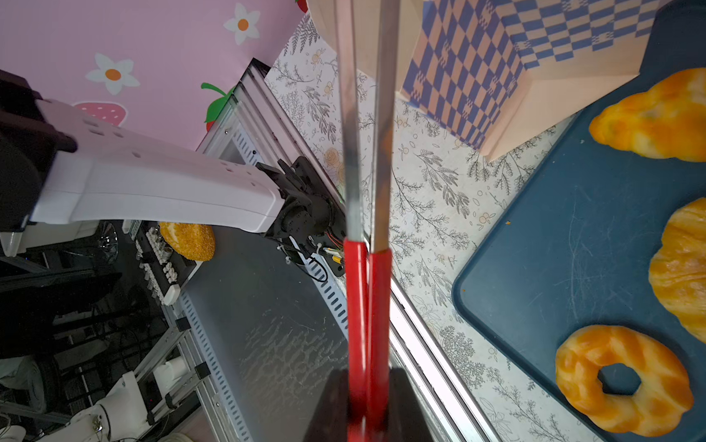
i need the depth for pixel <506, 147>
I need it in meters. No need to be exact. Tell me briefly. Measured from the camera, pixel <506, 147> is 0.33 m away.
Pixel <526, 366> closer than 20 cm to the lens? no
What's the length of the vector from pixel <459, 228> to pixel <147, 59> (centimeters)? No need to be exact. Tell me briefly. Between pixel <459, 228> and pixel <147, 59>, the distance is 54 cm.
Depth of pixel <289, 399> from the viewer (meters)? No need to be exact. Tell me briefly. The depth of pixel <289, 399> is 0.54 m.
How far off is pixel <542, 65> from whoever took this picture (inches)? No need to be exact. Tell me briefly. The camera sees pixel <542, 65> at a depth of 10 in.
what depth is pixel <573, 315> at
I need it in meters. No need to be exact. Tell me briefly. From where the picture was taken, pixel <573, 315> is about 0.32 m away.
